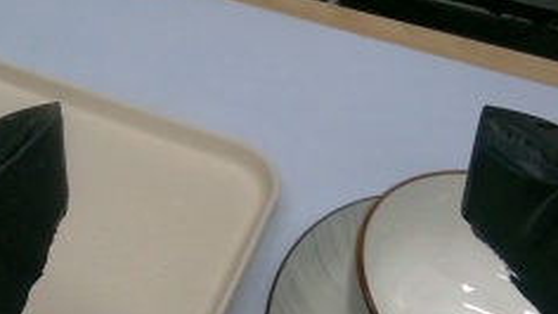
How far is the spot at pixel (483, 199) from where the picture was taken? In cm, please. About 9.6 centimetres
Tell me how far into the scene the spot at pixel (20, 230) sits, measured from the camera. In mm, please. About 74 millimetres
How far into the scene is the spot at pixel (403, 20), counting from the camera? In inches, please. About 77.0 inches
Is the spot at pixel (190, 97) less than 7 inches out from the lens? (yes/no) No
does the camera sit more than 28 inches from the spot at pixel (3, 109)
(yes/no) No
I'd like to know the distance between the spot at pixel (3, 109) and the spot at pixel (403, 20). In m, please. About 1.837 metres
